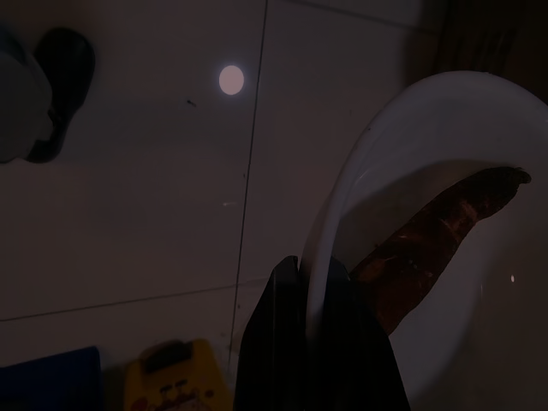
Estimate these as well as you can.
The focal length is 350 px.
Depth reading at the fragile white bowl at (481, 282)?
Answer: 16.6cm.
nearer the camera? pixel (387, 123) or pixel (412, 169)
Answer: Pixel (387, 123).
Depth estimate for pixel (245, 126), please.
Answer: 66.2cm.
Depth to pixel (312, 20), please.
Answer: 63.3cm.
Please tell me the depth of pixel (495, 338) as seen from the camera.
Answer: 15.9cm.
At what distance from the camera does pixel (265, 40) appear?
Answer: 61.8cm.
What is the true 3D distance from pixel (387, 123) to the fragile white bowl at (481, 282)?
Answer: 11.4cm.
